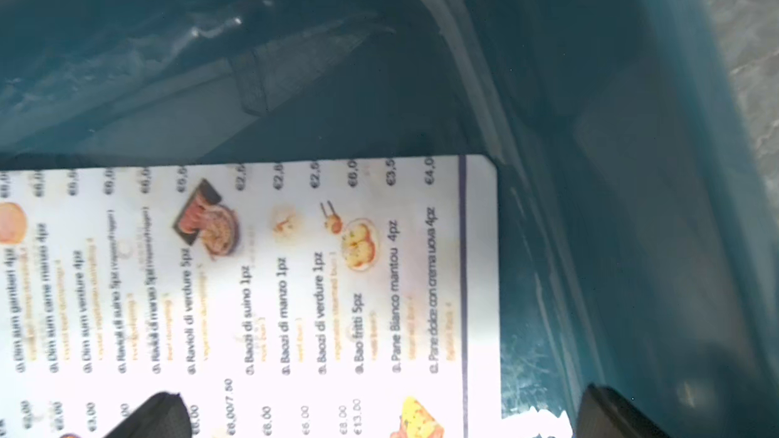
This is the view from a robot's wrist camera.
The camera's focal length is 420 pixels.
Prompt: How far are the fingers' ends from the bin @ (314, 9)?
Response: 0.10 m

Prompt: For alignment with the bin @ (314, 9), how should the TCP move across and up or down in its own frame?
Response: 0.02 m left, then 0.07 m up

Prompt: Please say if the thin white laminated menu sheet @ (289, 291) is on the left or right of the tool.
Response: left

